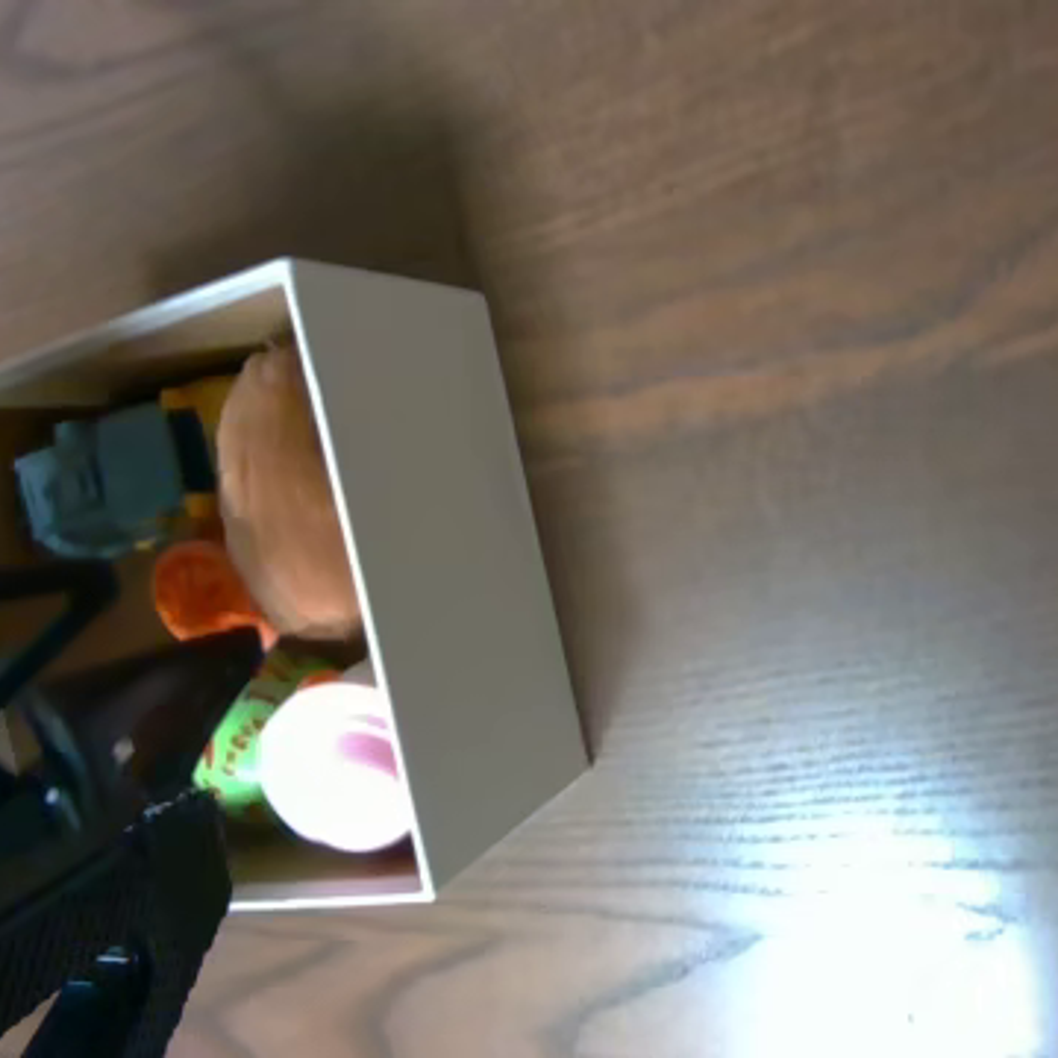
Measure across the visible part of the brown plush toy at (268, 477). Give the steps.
True span: about 8.7 cm
Opposite edges: (243, 371), (307, 637)
Span in pixels = sqrt((307 - 243)^2 + (637 - 371)^2) = 274 px
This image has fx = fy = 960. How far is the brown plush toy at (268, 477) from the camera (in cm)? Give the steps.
Depth = focal length * true span / span in pixels = 960 * 8.7 / 274 = 30.5 cm
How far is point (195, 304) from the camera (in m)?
0.28
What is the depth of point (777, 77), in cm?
31.2
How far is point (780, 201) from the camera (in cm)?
31.6
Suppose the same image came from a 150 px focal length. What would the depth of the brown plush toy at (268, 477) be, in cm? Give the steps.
Depth = focal length * true span / span in pixels = 150 * 8.7 / 274 = 4.8 cm
